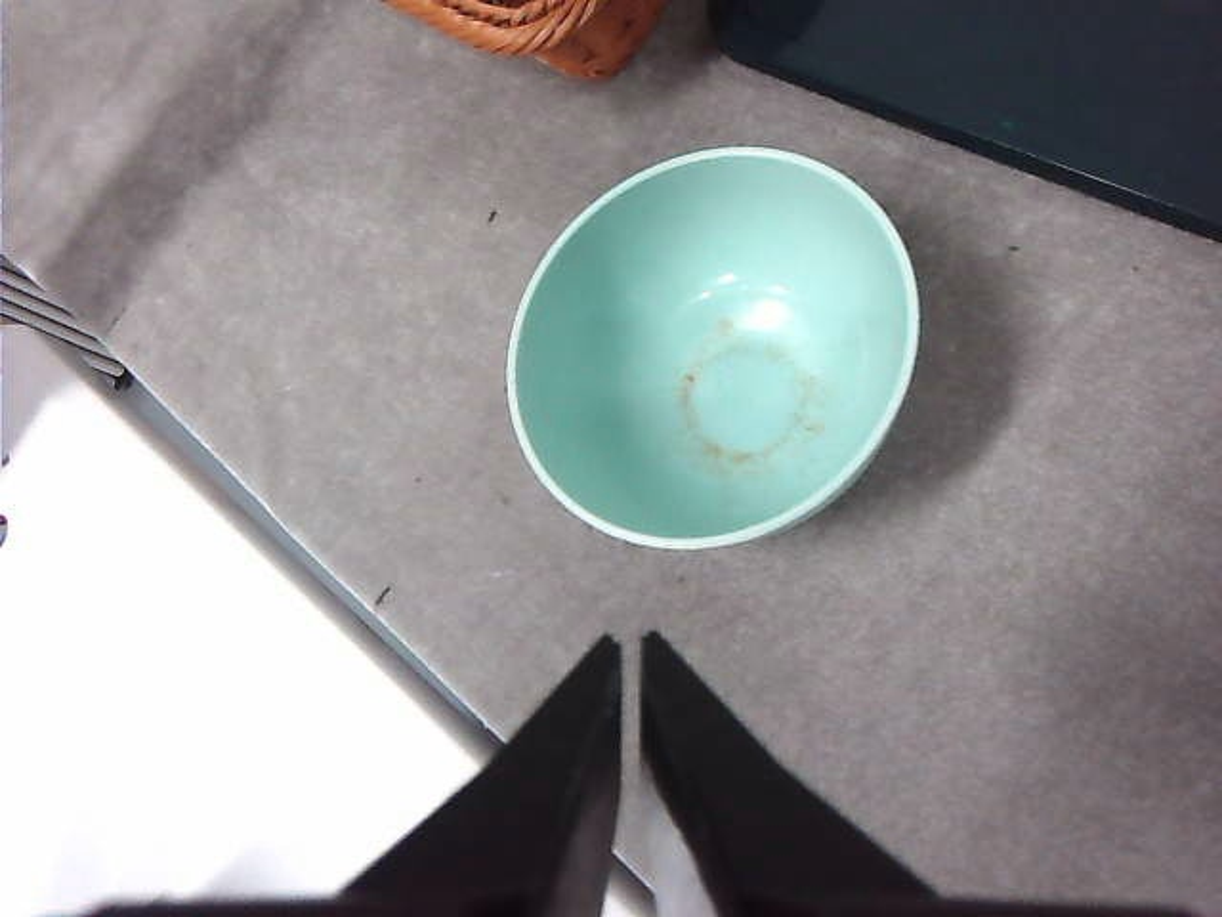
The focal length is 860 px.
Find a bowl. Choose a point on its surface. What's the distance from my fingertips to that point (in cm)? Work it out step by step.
Where the fingertips would meet: at (633, 662), depth: about 12.3 cm
Bowl: at (713, 342), depth: about 29.3 cm
Ahead = object depth - fingertip depth = 29.3 - 12.3 = 17.0 cm
Right of the fingertips: about 2.9 cm
Down from the fingertips: about -6.8 cm
Total distance = sqrt(ahead^2 + right^2 + down^2) = sqrt(17.0^2 + 2.9^2 + (-6.8)^2) = 18.5 cm
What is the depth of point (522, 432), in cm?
24.8
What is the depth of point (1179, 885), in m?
0.21
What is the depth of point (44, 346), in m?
0.43
